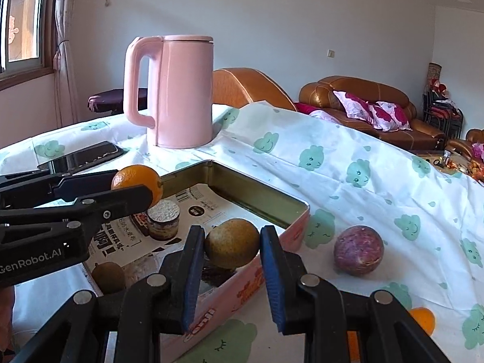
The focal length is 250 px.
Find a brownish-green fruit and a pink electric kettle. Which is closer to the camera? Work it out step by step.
Brownish-green fruit: at (232, 243), depth ≈ 11.0 cm
Pink electric kettle: at (181, 61), depth ≈ 40.5 cm
Comparison: 11.0 < 40.5
Answer: brownish-green fruit
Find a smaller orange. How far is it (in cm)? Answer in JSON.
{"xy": [136, 174], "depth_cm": 16.8}
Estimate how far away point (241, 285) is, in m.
0.16
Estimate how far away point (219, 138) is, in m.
0.50
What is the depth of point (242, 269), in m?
0.16
